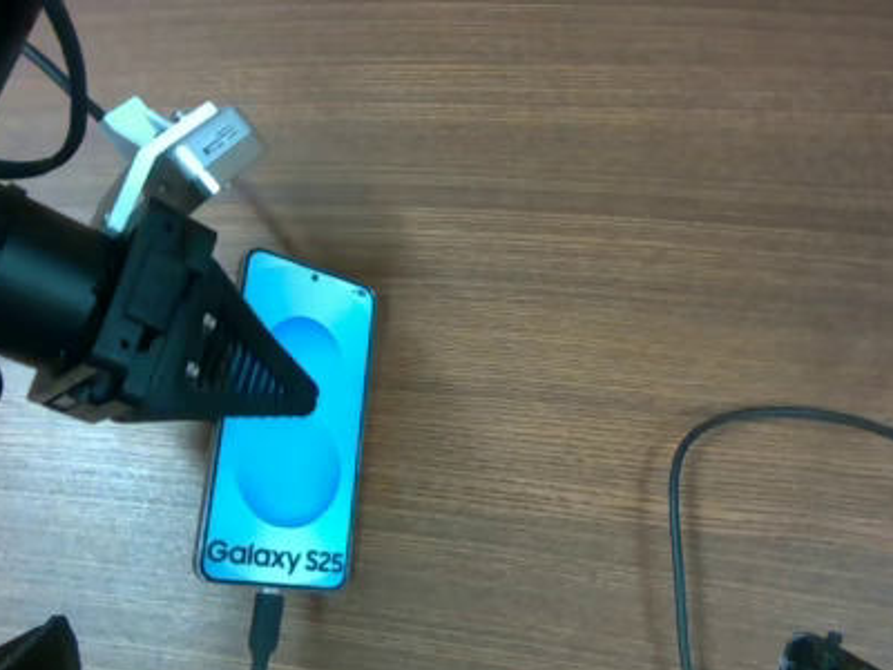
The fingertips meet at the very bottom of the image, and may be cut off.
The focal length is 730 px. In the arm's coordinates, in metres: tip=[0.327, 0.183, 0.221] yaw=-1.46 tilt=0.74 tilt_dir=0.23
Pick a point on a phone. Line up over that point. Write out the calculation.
Phone: pixel (280, 512)
Going straight down, the gripper lands at: (489, 641)
Gap right in the image ≈ -0.090 m
Gap up in the image ≈ 0.053 m
Image right, in the arm's axes = (cos(yaw), sin(yaw)) = (cos(-1.46), sin(-1.46)) = (0.111, -0.994)
Image up, in the arm's axes = (-sin(yaw), cos(yaw)) = (0.994, 0.111)
Move = gap right × image right + gap up × image up = -0.090 × (0.111, -0.994) + 0.053 × (0.994, 0.111) = (0.043, 0.095) m
New position = tip + move = (0.327, 0.183) + (0.043, 0.095) = (0.370, 0.278) m
Distance to move = √(0.043² + 0.095²) = 0.104 m
Lined up already (within 0.02 m)? 0.104 ≥ 0.02, so no
